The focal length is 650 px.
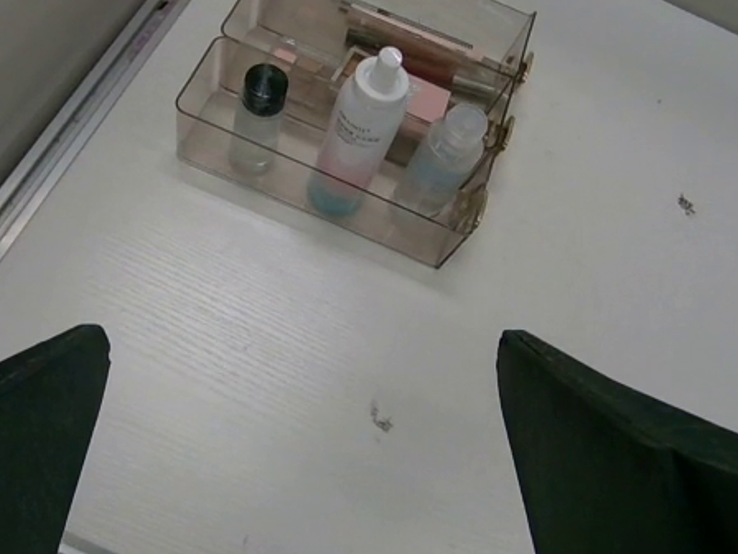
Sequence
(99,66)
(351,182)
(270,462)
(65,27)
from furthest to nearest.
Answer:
1. (99,66)
2. (65,27)
3. (351,182)
4. (270,462)

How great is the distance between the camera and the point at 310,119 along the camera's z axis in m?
0.527

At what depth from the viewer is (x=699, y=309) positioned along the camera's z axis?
0.549 meters

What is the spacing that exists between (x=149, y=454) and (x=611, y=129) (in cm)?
48.7

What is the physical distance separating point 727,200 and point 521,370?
0.565 meters

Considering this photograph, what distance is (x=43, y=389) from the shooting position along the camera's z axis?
0.372 feet

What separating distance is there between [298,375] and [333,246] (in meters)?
0.104

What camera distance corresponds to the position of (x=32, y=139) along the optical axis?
0.508m

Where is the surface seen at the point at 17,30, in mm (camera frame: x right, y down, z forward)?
(-247, -173, 430)

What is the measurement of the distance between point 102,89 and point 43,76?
0.060m

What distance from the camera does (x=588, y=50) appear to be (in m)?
0.646

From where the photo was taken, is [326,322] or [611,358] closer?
[326,322]

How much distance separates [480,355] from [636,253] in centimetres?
17.9

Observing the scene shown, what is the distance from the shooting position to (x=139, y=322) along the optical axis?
0.429 metres

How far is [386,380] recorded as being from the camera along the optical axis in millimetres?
456

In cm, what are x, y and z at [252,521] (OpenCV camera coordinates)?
(-7.2, 15.2, 39.7)

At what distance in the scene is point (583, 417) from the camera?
0.338 ft

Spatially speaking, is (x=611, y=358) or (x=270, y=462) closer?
(x=270, y=462)

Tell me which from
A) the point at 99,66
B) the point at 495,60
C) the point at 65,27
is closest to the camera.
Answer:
the point at 65,27

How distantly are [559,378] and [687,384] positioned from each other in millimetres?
460

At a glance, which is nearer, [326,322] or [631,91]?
[326,322]

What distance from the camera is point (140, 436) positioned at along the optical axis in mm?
400

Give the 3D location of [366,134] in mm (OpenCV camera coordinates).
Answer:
(-2, -89, 401)
